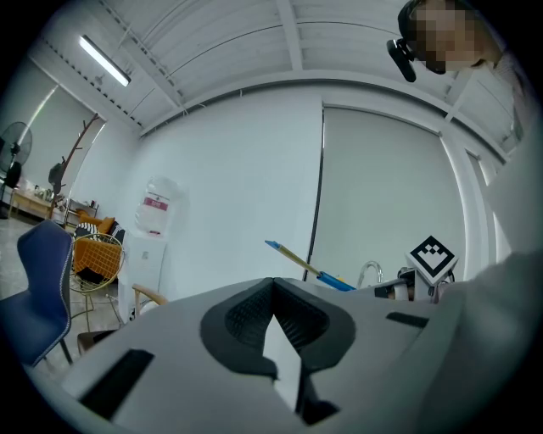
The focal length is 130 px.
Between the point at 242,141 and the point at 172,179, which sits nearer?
the point at 242,141

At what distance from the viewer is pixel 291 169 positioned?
30.55 inches

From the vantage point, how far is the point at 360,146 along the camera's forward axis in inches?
34.08

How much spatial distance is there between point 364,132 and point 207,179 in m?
1.427

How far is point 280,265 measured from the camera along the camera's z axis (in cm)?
64.4

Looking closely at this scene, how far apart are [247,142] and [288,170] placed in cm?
45.8

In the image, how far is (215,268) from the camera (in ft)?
2.388

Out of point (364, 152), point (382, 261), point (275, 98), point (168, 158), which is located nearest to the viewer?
point (382, 261)

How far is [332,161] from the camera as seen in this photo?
0.890 metres

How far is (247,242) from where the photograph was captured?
2.366 feet

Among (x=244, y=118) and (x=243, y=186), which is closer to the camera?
(x=243, y=186)

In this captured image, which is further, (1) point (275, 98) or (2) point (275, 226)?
(1) point (275, 98)

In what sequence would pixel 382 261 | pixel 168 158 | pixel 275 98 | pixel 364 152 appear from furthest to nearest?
pixel 168 158
pixel 275 98
pixel 364 152
pixel 382 261

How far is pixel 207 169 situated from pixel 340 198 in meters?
1.056

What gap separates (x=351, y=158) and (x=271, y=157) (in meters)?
0.628

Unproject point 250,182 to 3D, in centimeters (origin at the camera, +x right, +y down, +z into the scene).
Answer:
(-13.8, -22.8, 82.4)

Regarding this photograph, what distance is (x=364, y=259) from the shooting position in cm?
67.1

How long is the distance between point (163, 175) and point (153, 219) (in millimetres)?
700

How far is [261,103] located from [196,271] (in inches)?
64.16

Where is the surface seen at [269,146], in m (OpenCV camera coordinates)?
(-0.017, -0.523, 0.874)

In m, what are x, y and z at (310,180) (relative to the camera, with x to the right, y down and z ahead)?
(0.227, -0.219, 0.726)

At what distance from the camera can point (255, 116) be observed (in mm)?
1024

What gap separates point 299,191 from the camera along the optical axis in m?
0.725
